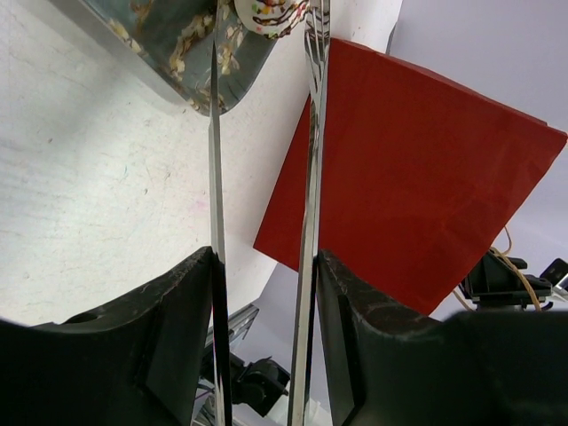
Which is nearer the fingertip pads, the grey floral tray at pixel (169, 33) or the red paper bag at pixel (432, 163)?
grey floral tray
